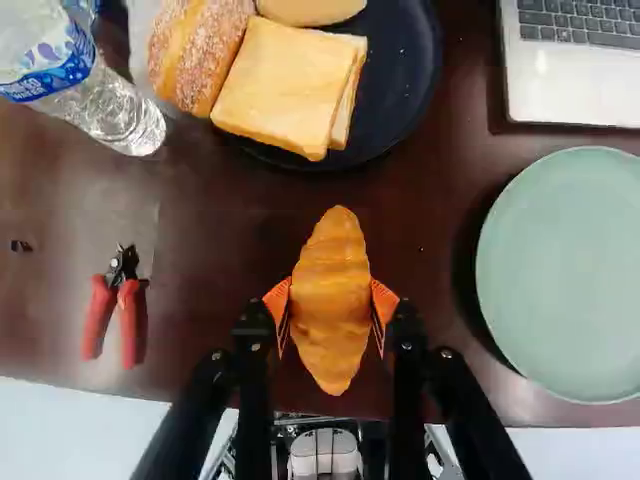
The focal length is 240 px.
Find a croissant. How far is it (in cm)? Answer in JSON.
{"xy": [332, 289], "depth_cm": 15.5}
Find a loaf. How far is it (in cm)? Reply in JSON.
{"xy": [196, 55], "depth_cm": 18.9}
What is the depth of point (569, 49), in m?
0.24
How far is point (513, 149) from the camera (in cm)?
24.7
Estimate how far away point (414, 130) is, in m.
0.25
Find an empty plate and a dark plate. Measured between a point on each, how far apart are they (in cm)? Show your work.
Empty plate: pixel (569, 269), depth: about 23.4 cm
Dark plate: pixel (405, 90), depth: about 24.6 cm
Offset in the image plane: about 24.8 cm
Depth offset = 24.6 - 23.4 = 1.2 cm
Straight-line distance = sqrt(offset in the image plane^2 + depth offset^2) = sqrt(24.8^2 + 1.2^2) = 24.8 cm
